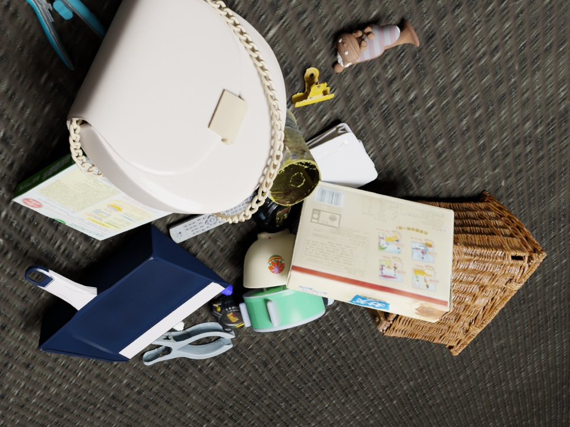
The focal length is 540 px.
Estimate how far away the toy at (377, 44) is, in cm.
65.1
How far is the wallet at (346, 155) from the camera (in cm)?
76.9
